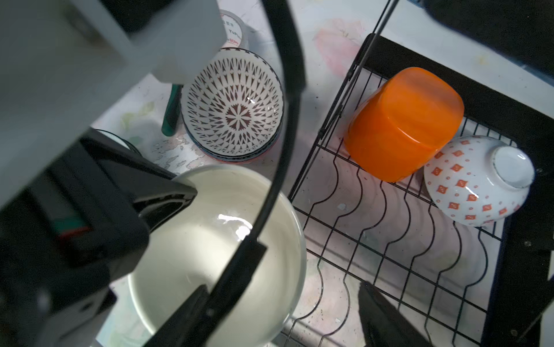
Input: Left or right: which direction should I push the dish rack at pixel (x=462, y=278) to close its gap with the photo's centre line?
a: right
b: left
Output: b
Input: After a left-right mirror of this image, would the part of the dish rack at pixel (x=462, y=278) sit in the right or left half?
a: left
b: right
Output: a
